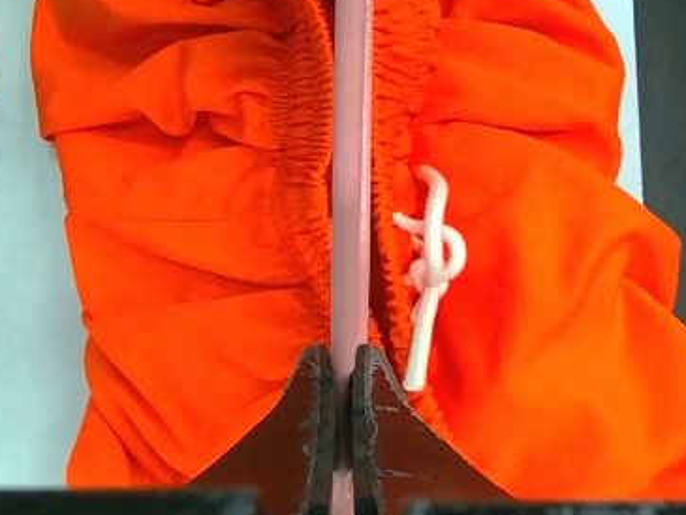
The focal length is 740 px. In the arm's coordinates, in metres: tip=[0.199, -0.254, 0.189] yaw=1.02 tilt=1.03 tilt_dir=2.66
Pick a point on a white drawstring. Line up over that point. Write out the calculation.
White drawstring: pixel (433, 271)
Going straight down, the gripper lands at: (395, 374)
Gap right in the image ≈ 0.018 m
Gap up in the image ≈ 0.038 m
Image right, in the arm's axes = (cos(yaw), sin(yaw)) = (cos(1.02), sin(1.02)) = (0.523, 0.852)
Image up, in the arm's axes = (-sin(yaw), cos(yaw)) = (-0.852, 0.523)
Move = gap right × image right + gap up × image up = 0.018 × (0.523, 0.852) + 0.038 × (-0.852, 0.523) = (-0.023, 0.035) m
Goal = tip + move = (0.199, -0.254) + (-0.023, 0.035) = (0.176, -0.219) m
Distance to move = √((-0.023)² + 0.035²) = 0.042 m
Lined up to begin with (within 0.02 m)? 0.042 ≥ 0.02, so no
